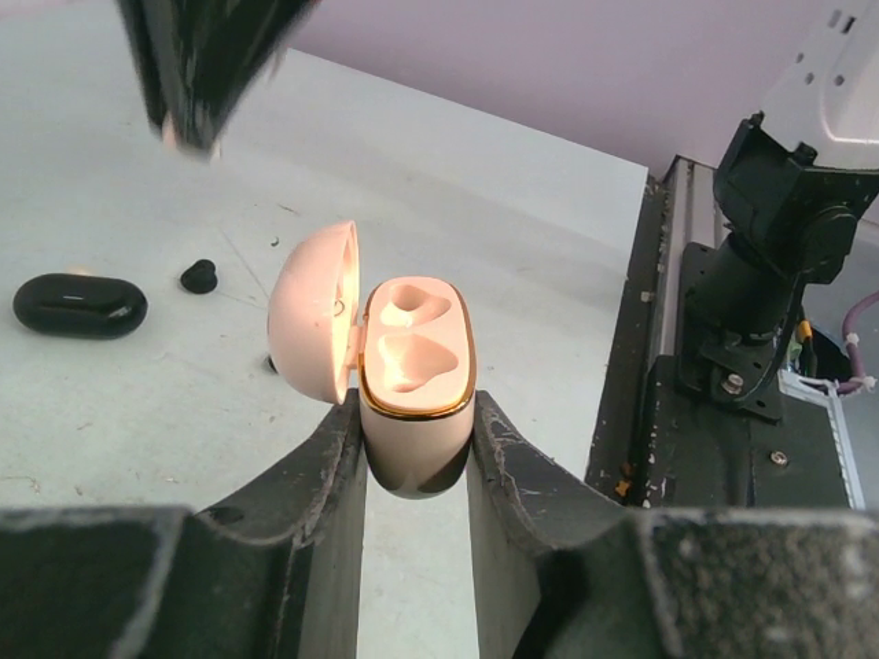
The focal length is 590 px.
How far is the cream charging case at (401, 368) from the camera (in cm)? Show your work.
Physical size: about 4.9 cm
Endpoints: (294, 251), (467, 440)
Size in the image = sqrt((467 - 294)^2 + (440 - 251)^2) = 256 px
Depth = focal length * physical size / size in the image = 590 * 4.9 / 256 = 11.3 cm
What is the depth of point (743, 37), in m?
0.601
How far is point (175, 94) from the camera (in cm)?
20.2
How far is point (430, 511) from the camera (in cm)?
29.4
